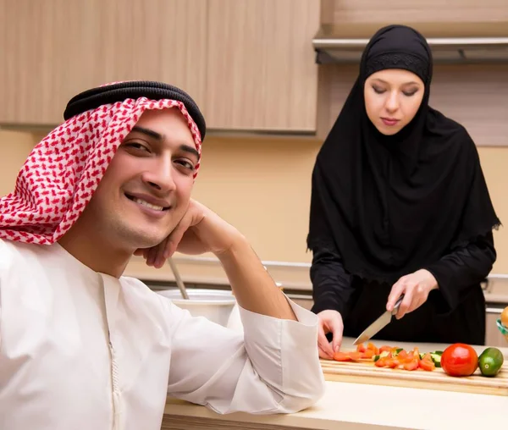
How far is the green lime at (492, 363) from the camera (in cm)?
138.4
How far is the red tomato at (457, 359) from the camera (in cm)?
138.0
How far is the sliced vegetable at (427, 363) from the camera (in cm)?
142.8
